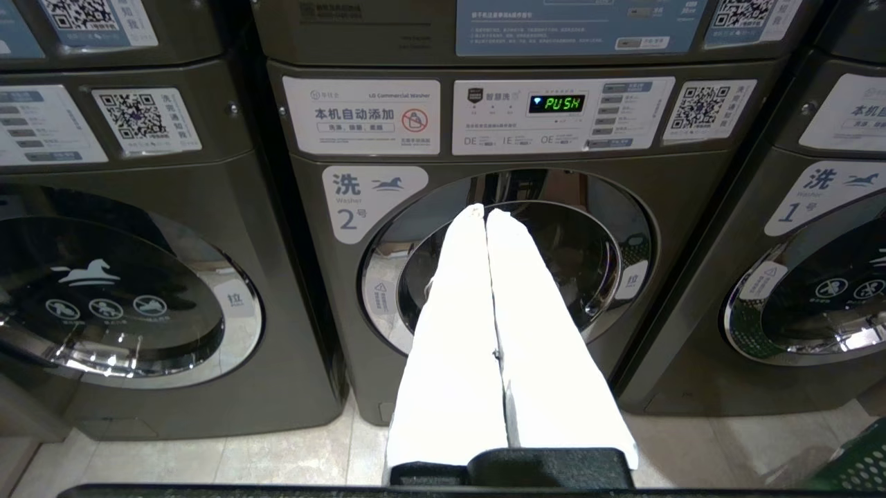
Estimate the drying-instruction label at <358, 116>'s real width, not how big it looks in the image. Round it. 4 in
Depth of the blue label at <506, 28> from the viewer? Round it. 20 in
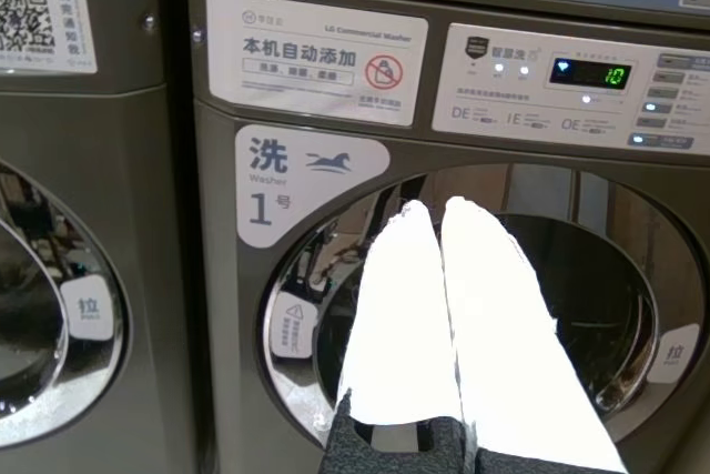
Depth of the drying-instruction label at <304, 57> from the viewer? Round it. 25 in
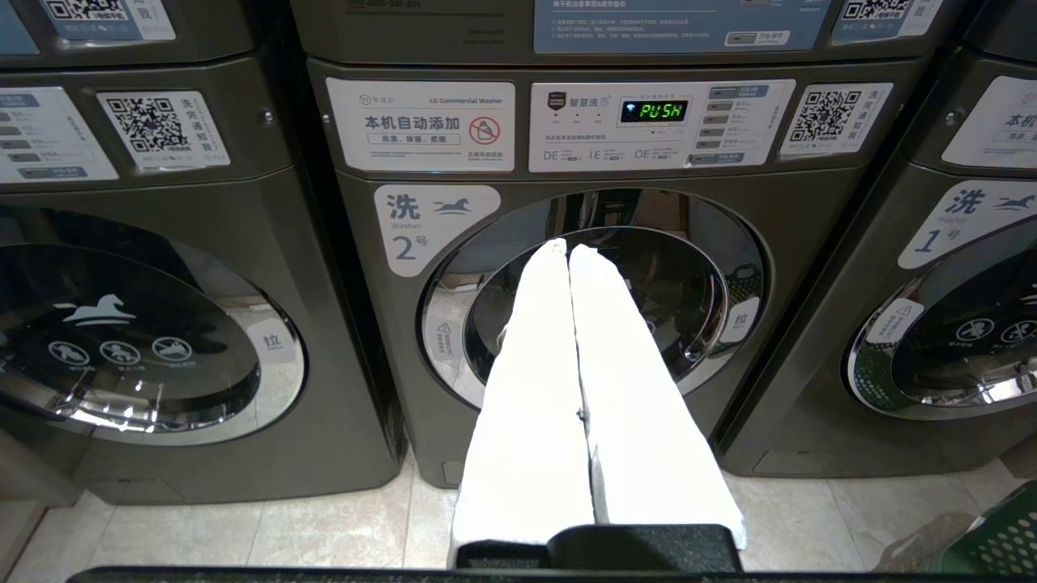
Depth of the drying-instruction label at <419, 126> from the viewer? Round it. 22 in
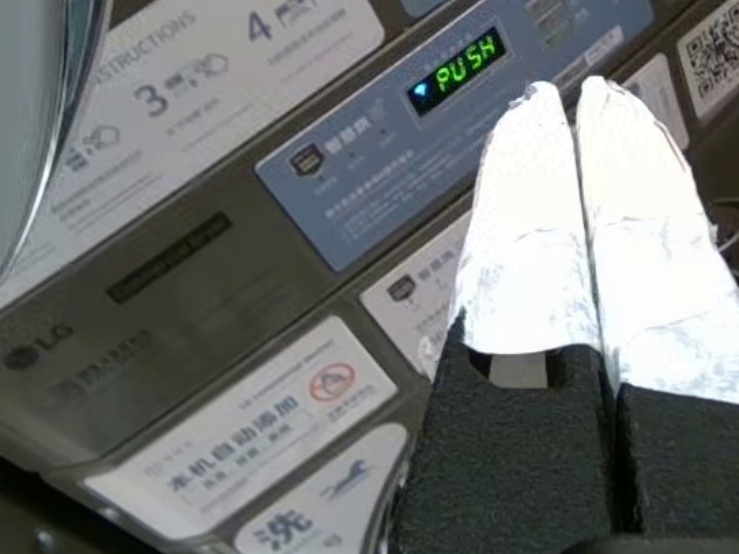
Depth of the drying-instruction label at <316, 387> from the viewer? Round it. 24 in
